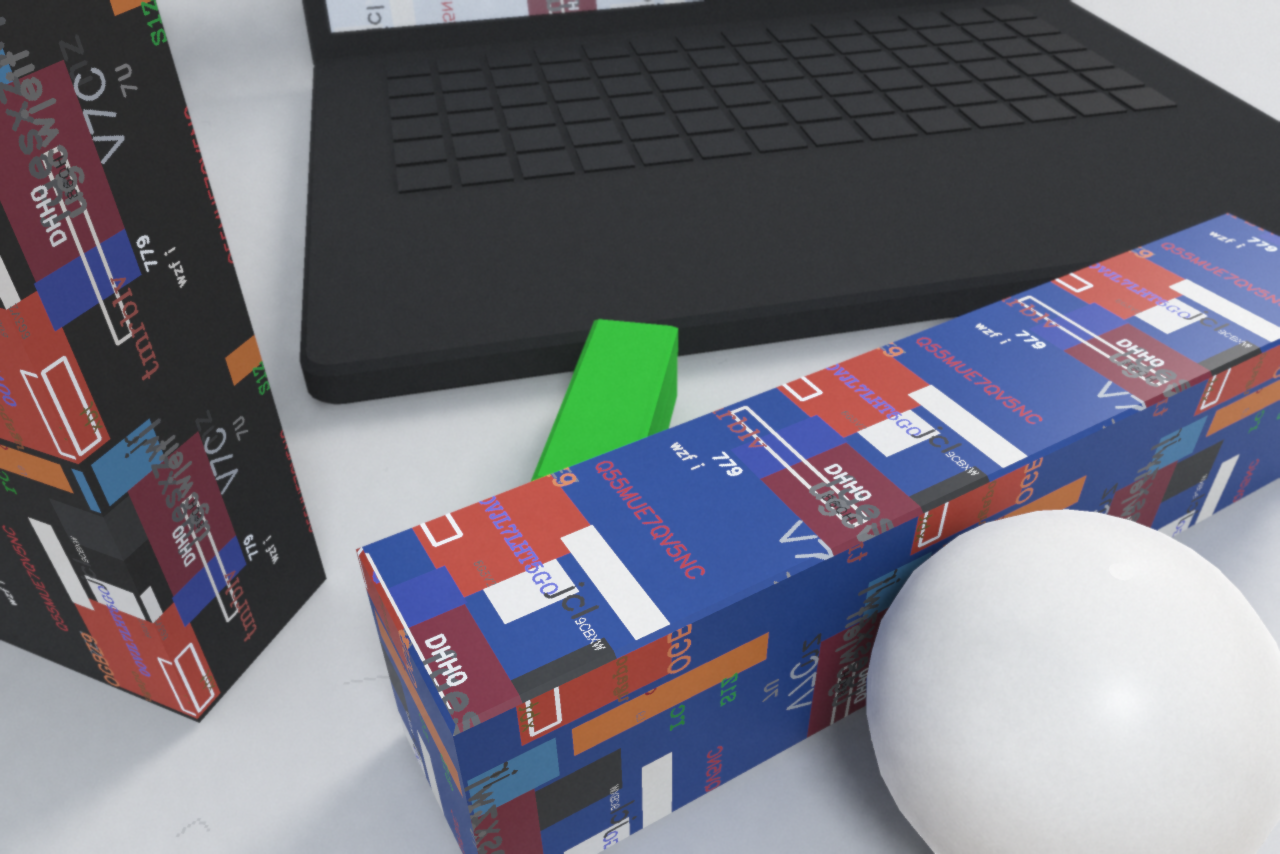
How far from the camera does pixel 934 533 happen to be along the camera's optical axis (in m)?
0.16

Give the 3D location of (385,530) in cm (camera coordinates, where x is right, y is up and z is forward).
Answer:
(-5.4, -2.2, 22.2)

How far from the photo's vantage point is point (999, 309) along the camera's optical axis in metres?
0.20

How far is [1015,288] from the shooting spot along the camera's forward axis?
27.8 centimetres

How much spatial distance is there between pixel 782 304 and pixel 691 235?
0.04 m

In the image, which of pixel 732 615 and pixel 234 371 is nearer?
pixel 732 615

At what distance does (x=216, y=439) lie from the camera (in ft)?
0.56

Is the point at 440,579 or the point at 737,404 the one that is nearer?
the point at 440,579

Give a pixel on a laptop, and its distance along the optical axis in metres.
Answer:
[728,172], 0.325 metres

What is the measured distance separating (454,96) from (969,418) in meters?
0.26

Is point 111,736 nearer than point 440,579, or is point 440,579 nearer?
point 440,579

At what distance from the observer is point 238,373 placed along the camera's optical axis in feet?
0.56

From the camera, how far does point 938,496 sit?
0.526ft

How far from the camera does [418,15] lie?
409 mm

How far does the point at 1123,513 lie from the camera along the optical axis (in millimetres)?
197

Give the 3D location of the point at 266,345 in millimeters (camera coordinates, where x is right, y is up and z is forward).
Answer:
(-98, 21, 276)

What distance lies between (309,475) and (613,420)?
0.07 meters

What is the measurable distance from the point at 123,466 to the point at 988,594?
124mm
